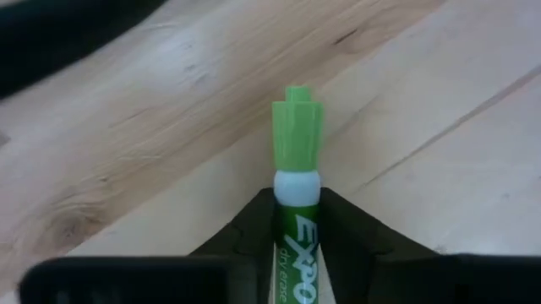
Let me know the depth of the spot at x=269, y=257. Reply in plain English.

I'd estimate 7.8 centimeters.

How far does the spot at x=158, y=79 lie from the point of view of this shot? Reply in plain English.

Maybe 8.3 centimeters.

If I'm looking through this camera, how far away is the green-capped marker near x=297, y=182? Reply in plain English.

It's roughly 8.5 centimeters from the lens.

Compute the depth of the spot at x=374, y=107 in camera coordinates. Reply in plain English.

Close to 8.7 centimeters.

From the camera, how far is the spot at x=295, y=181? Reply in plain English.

Depth: 8.5 centimeters.

